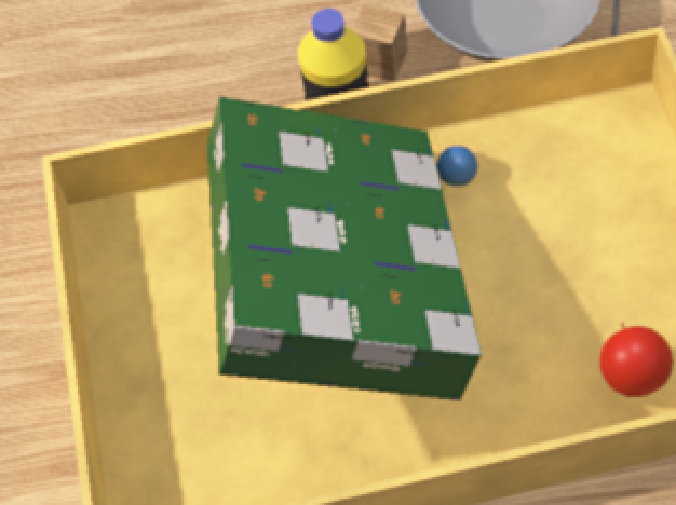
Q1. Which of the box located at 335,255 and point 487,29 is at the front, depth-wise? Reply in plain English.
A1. The box located at 335,255 is closest.

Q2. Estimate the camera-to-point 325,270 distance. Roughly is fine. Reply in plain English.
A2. Depth: 117 centimetres.

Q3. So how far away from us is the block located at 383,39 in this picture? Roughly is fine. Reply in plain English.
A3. Approximately 142 centimetres.

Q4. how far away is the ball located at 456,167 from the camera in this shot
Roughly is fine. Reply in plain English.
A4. Close to 136 centimetres.

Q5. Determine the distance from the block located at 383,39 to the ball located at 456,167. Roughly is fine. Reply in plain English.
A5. About 16 centimetres, straight-line.

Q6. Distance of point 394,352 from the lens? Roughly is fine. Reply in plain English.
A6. I'd estimate 114 centimetres.

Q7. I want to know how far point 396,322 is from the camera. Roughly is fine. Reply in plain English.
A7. Looks like 115 centimetres.

